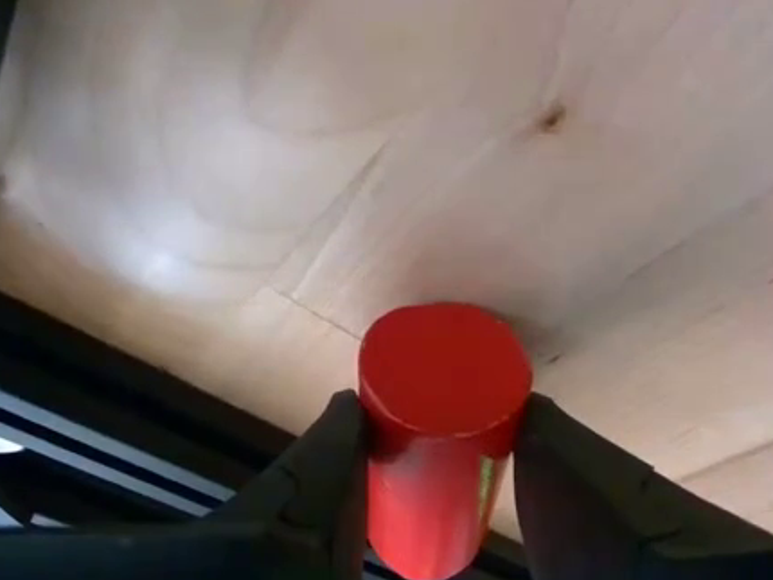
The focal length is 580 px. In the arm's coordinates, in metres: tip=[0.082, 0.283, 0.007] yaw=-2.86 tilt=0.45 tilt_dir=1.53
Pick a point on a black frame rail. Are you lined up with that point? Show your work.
Black frame rail: pixel (60, 406)
Spot straight below the gripper: (423, 423)
Error right in the picture ≈ -0.073 m
Error up in the picture ≈ -0.004 m
Picture right, in the arm's axes = (cos(yaw), sin(yaw)) = (cos(-2.86), sin(-2.86)) = (-0.961, -0.278)
Picture up, in the arm's axes = (-sin(yaw), cos(yaw)) = (0.278, -0.961)
Move = error right * picture right + error up * picture up = -0.073 * (-0.961, -0.278) + (-0.004) * (0.278, -0.961) = (0.069, 0.024) m
Goal = tip + move = (0.082, 0.283) + (0.069, 0.024) = (0.151, 0.307) m
Length of the move = sqrt(0.069^2 + 0.024^2) = 0.073 m
Lined up (within 0.02 m)? 0.073 >= 0.02, so no
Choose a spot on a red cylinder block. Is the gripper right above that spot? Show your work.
Red cylinder block: pixel (444, 361)
Spot straight below the gripper: (423, 423)
Error right in the picture ≈ 0.002 m
Error up in the picture ≈ 0.014 m
Picture right, in the arm's axes = (cos(yaw), sin(yaw)) = (cos(-2.86), sin(-2.86)) = (-0.961, -0.278)
Picture up, in the arm's axes = (-sin(yaw), cos(yaw)) = (0.278, -0.961)
Move = error right * picture right + error up * picture up = 0.002 * (-0.961, -0.278) + 0.014 * (0.278, -0.961) = (0.002, -0.014) m
Goal = tip + move = (0.082, 0.283) + (0.002, -0.014) = (0.084, 0.269) m
Length of the move = sqrt(0.002^2 + (-0.014)^2) = 0.014 m
Lined up (within 0.02 m)? 0.014 < 0.02, so yes
